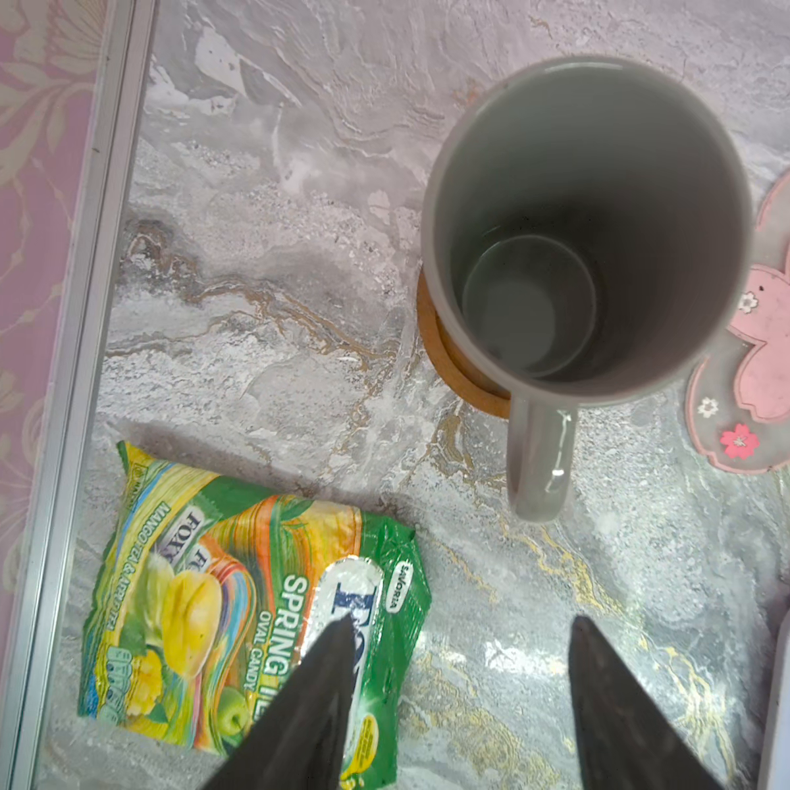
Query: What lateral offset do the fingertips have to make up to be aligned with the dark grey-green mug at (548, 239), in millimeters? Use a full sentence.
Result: Taken left-right from the claw, the dark grey-green mug at (548, 239) is located 42 millimeters to the right.
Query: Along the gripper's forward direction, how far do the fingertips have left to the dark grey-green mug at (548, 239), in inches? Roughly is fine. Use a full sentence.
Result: Along the tool axis, the dark grey-green mug at (548, 239) sits beyond the tool tip by 6 inches.
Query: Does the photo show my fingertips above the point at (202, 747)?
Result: Yes.
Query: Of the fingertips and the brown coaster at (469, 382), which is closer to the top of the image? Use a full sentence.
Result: The brown coaster at (469, 382) is closer to the top edge than the fingertips.
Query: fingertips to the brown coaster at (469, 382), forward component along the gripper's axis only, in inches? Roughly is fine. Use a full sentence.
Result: The forward distance from the fingertips along the gripper's axis to the brown coaster at (469, 382) is 5 inches.
